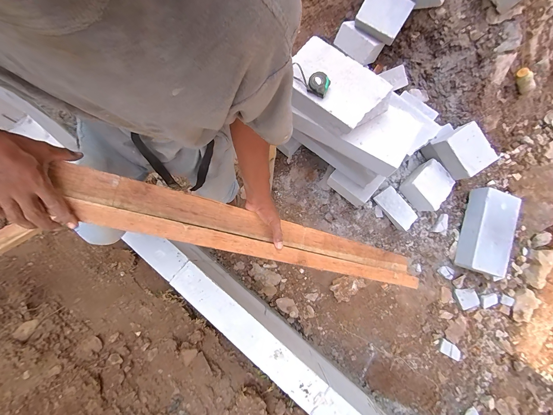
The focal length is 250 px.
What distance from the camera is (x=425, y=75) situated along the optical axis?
1.217 meters

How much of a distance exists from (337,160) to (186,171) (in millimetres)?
649

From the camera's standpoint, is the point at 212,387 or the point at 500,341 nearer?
the point at 212,387

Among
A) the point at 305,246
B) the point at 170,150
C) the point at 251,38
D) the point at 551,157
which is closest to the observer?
the point at 251,38

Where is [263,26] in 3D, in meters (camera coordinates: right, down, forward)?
(-0.009, -0.123, 0.170)

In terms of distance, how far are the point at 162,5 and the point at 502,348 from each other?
1830 mm

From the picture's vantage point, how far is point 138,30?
169 millimetres

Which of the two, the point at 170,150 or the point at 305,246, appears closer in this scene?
the point at 170,150

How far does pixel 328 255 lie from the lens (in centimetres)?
65.0

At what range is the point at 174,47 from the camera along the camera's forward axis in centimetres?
18.4

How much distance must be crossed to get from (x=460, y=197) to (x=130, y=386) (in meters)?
1.661

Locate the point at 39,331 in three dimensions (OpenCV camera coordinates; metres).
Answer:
(-0.867, 0.452, 0.920)

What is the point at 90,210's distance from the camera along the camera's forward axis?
41.8 centimetres

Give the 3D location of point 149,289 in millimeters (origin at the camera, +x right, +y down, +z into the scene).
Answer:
(-594, 384, 1179)

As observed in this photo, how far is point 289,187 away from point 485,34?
1033 millimetres

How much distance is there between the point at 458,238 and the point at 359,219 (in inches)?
20.79

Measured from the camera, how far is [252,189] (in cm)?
53.1

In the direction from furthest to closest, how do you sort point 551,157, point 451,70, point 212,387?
point 551,157
point 451,70
point 212,387

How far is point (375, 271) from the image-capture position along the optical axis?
0.691 m

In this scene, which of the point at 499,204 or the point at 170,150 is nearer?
the point at 170,150

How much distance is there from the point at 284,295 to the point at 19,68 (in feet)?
3.840

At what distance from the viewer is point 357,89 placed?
2.534 feet

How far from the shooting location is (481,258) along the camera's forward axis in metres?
1.164
